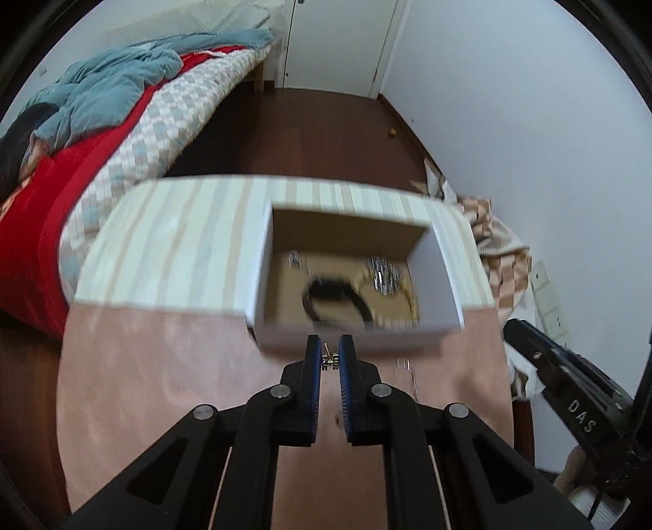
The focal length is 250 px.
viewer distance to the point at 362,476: 18 centimetres
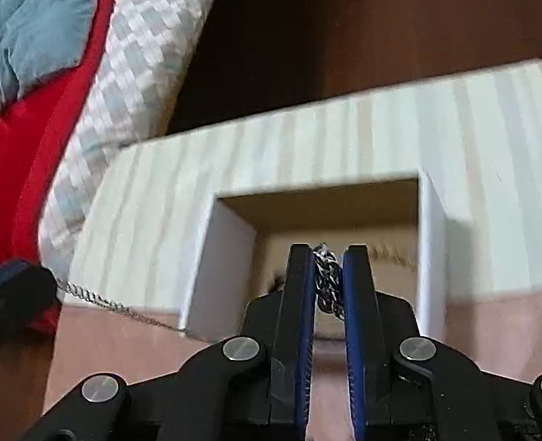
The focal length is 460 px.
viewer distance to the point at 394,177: 30 centimetres
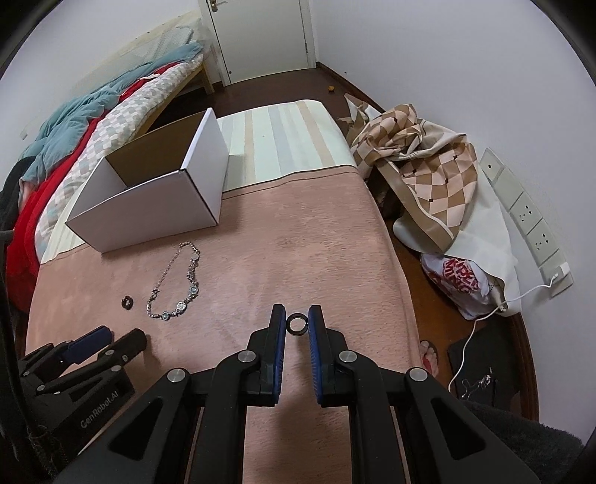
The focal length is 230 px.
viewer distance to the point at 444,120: 58 centimetres
